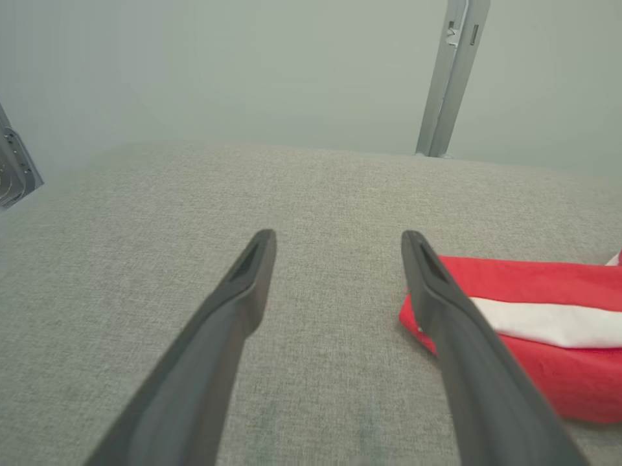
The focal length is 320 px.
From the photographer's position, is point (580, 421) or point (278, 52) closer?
point (580, 421)

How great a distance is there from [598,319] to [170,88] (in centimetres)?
77.3

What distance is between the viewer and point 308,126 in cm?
69.4

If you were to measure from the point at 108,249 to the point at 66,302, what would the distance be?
2.02 inches

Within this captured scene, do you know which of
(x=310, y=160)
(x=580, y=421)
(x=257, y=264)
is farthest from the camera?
(x=310, y=160)

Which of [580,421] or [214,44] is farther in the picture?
[214,44]

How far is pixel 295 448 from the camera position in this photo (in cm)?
15.1

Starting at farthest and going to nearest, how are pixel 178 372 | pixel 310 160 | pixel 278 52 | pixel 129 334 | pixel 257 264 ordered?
1. pixel 278 52
2. pixel 310 160
3. pixel 129 334
4. pixel 257 264
5. pixel 178 372

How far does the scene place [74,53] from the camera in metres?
0.648

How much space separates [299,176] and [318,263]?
0.442ft

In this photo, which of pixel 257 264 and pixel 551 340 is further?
pixel 551 340

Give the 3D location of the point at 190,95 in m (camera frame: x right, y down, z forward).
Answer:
(-0.256, -0.296, 0.680)

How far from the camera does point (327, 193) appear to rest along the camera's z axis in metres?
0.313

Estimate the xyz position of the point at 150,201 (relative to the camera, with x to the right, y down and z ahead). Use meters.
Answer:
(-0.149, -0.030, 0.303)

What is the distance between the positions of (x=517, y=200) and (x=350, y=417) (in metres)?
0.275

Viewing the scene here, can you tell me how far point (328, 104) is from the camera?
0.659 m

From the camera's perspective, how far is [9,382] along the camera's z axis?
0.568 ft

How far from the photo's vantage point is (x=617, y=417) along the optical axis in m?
0.134

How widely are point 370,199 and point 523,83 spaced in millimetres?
543

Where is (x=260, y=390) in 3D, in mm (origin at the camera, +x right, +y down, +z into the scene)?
(-26, 83, 170)

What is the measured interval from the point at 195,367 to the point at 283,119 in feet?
2.245

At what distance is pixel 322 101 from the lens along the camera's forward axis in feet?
2.153

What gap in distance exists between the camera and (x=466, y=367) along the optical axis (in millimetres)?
64
